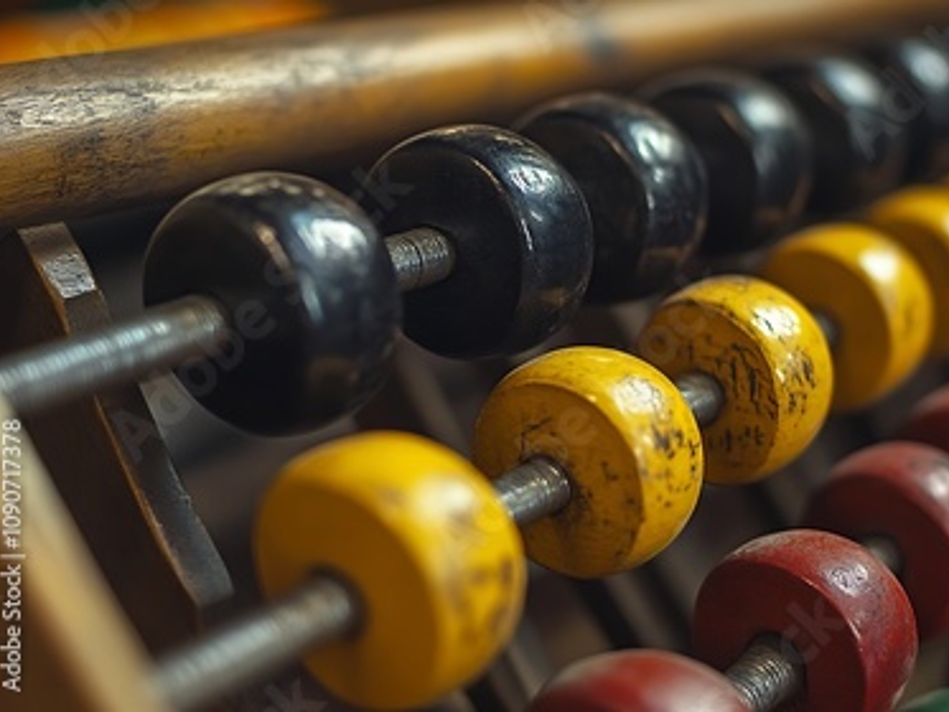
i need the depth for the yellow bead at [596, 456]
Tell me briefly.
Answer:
Depth: 8.2 in.
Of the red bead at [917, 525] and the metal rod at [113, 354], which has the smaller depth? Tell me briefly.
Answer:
Going with the metal rod.
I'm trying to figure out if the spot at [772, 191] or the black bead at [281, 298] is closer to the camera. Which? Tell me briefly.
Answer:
The black bead at [281, 298], it seems.
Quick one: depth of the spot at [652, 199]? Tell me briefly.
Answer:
9.3 in.
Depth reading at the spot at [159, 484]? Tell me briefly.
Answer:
Depth: 8.2 in.
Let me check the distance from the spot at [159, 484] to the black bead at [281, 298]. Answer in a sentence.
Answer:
The distance is about 1.0 in.
